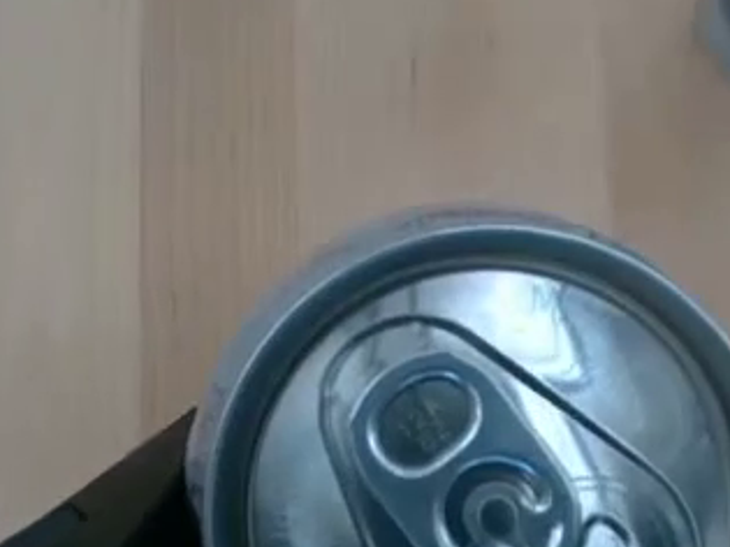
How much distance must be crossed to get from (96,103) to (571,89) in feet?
0.476

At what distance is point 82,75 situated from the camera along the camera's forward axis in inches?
9.26

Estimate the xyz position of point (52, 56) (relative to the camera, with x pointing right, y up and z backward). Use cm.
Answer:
(-9.5, 6.6, -23.6)

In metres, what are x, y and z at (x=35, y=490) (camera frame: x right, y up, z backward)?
(-0.094, -0.062, -0.214)

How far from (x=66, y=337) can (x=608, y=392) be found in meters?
0.184

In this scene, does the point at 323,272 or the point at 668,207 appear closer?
the point at 323,272

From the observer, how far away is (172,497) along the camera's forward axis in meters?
0.079

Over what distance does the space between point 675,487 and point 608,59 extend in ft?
0.621

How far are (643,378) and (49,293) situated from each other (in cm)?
19.1

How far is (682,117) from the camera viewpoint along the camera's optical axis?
0.233m

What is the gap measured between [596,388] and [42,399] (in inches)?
7.31

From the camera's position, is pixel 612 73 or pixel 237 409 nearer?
pixel 237 409

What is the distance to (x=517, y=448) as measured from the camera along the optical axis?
74 mm

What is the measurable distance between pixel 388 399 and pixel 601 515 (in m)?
0.024

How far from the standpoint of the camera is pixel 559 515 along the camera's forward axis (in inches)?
2.86

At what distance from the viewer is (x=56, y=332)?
0.222m

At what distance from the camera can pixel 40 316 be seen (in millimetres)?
222

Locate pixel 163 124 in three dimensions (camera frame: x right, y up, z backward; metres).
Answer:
(-0.061, 0.045, -0.232)

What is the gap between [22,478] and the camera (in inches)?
8.44

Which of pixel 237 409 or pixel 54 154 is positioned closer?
pixel 237 409

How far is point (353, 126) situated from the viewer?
0.232 metres
